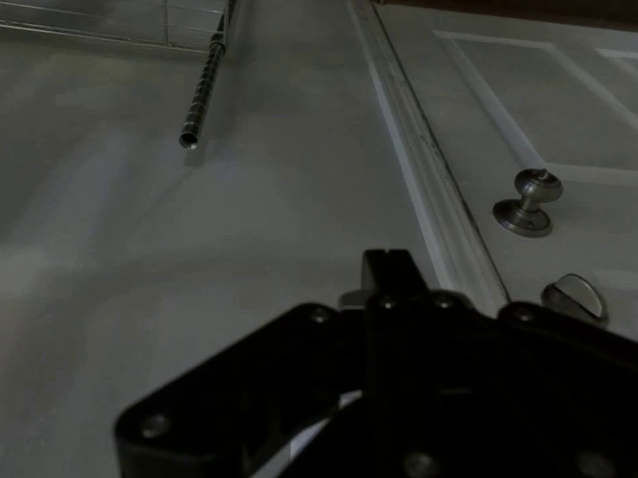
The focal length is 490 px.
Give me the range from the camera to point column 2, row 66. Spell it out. seventy-one centimetres
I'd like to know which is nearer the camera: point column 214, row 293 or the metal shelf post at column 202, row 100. point column 214, row 293
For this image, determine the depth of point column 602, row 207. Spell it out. sixty-five centimetres
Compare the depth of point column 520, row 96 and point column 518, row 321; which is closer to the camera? point column 518, row 321
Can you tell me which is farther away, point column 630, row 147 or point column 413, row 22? point column 413, row 22
